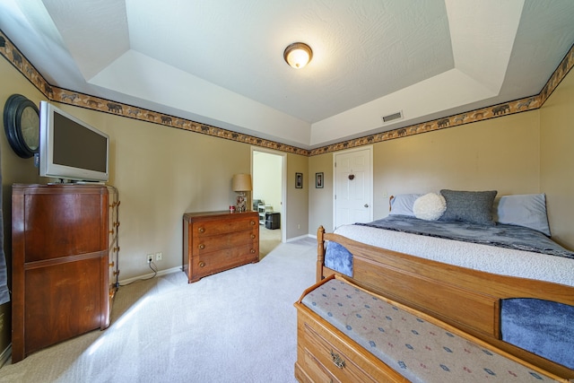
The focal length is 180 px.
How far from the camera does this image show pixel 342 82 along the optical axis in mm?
2445

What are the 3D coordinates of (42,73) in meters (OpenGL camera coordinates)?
(-2.39, 1.16, -1.74)

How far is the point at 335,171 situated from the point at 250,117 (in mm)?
2158

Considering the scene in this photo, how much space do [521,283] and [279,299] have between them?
1.84 m

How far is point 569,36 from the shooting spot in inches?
51.2

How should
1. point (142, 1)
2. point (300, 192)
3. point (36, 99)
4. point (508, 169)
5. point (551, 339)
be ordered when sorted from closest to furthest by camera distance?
1. point (551, 339)
2. point (142, 1)
3. point (36, 99)
4. point (508, 169)
5. point (300, 192)

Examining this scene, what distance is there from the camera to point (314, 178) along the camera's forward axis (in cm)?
450

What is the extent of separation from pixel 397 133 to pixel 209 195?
11.3 ft

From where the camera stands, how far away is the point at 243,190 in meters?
3.03

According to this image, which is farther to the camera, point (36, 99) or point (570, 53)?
point (36, 99)

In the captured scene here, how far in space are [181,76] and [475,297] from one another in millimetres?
3391

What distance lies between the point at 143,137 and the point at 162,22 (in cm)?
139

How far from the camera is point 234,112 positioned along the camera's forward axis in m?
2.80

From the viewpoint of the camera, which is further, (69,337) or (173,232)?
(173,232)

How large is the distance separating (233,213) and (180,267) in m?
1.13

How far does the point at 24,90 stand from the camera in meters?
1.54

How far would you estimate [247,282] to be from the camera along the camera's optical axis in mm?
2367

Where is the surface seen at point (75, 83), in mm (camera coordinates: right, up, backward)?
(-2235, 1139, -1888)

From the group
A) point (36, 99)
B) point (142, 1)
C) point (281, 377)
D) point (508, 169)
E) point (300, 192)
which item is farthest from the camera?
point (300, 192)

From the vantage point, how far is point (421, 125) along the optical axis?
9.50ft

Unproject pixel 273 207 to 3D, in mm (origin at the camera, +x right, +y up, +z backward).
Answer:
(-478, -556, -6141)

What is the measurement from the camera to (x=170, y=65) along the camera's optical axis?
2131 mm

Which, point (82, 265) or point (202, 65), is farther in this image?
point (202, 65)
